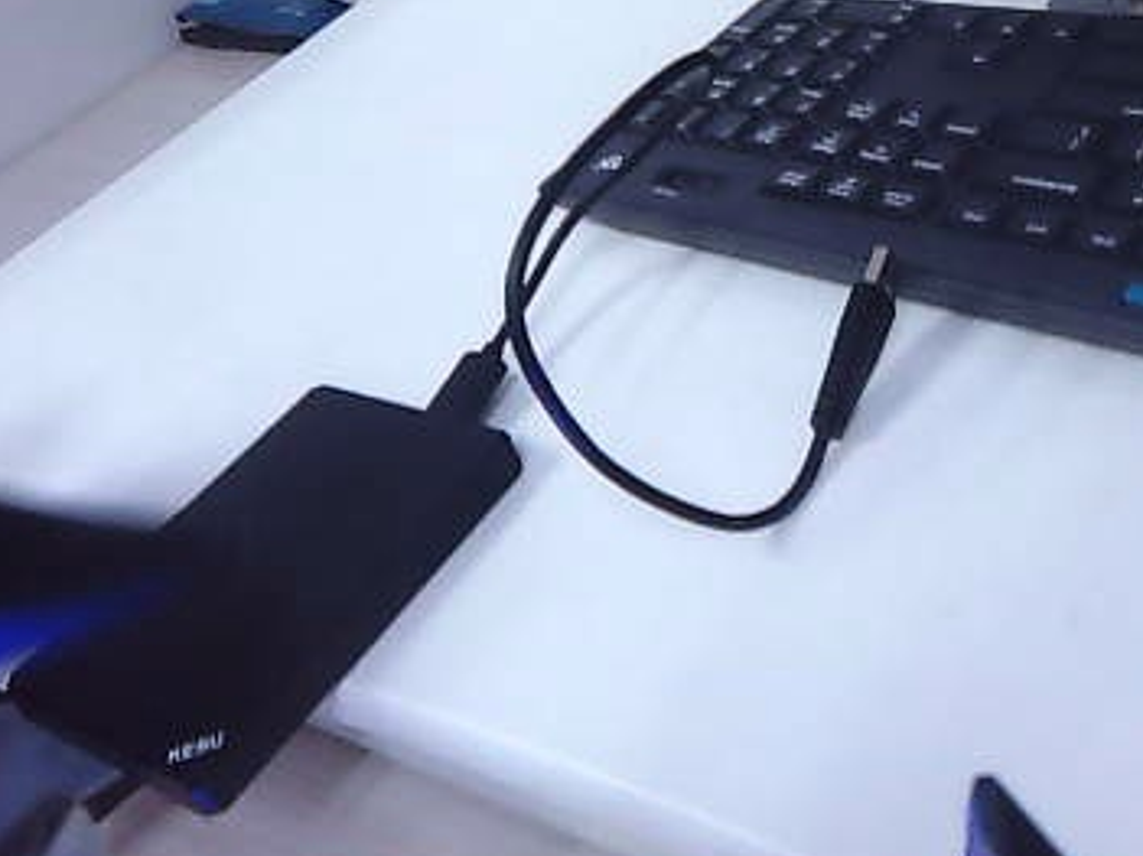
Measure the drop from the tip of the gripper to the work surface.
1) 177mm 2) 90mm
1)
